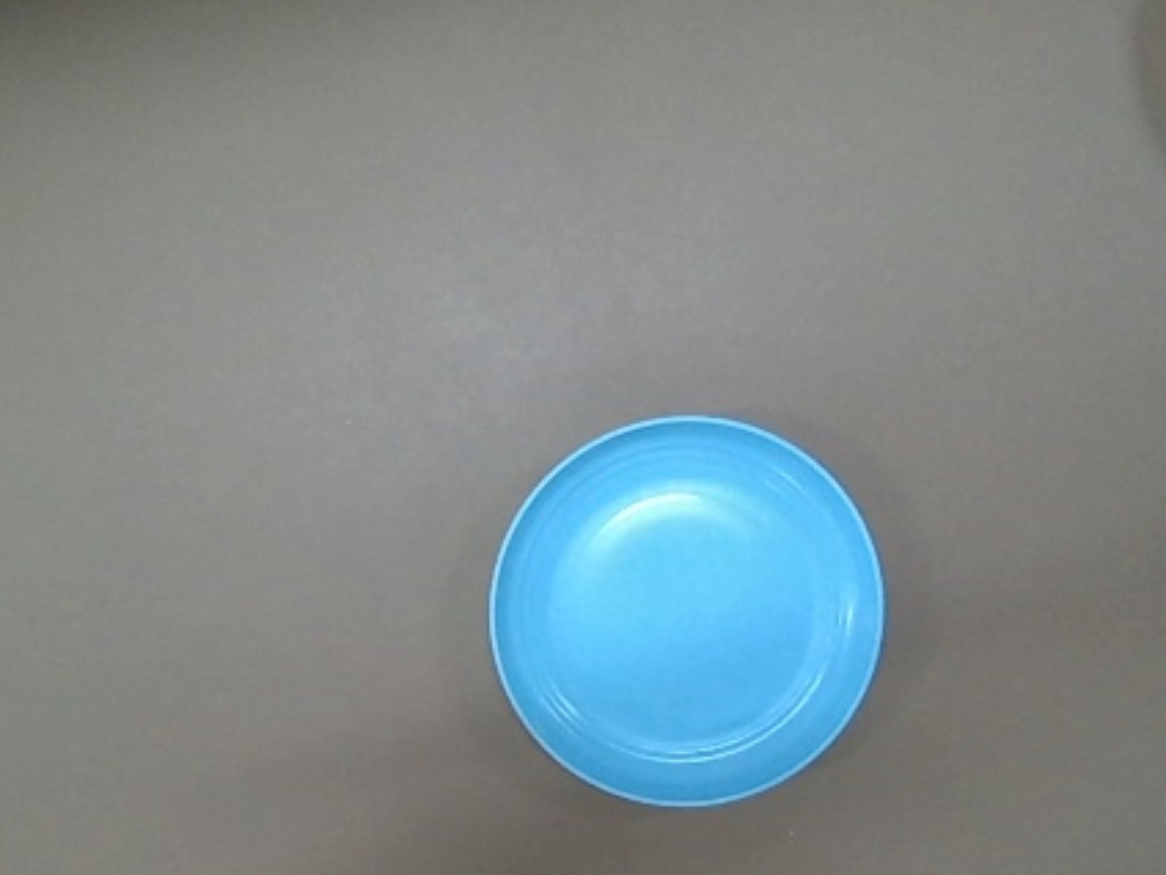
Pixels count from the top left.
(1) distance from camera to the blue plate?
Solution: 0.550 m
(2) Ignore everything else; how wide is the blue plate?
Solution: 0.195 m
